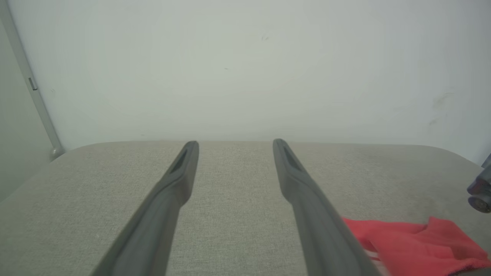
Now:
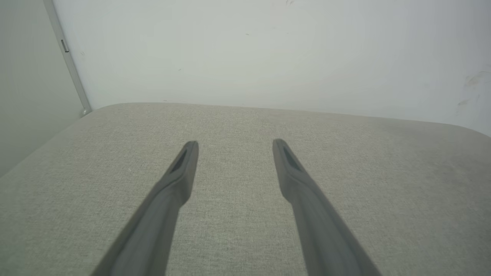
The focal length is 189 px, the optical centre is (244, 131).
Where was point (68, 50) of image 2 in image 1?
[36, 88]
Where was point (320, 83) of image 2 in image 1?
[300, 110]
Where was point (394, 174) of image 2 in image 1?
[380, 211]
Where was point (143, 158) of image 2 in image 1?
[115, 219]
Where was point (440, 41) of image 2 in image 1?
[408, 65]
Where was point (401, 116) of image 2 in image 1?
[379, 136]
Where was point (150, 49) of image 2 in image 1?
[126, 84]
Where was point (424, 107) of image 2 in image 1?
[399, 126]
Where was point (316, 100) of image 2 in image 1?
[297, 126]
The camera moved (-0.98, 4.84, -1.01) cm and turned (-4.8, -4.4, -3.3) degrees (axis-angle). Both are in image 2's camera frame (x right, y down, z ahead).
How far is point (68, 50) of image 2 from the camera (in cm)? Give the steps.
Same point in image 1: (36, 88)
Lens distortion: too large to triangulate
Estimated depth ≈ 56.4 cm
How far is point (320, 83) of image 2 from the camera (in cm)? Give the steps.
Same point in image 1: (300, 110)
Lens distortion: small
Without the rotation = (300, 110) rotated by (4.8, 4.4, 3.3) degrees = (319, 97)
Shift in y = 97 − 83 = 14 px
Pixels from centre = 97 − 131 = -34 px
Depth = (focal length × move down − pixels from centre × move ahead) ÷ shift = (189 × 4.84 − (-34) × (-1.01)) ÷ 14 = (914.76 − 34.34) ÷ 14 = 880.42 ÷ 14 = 62.9 cm
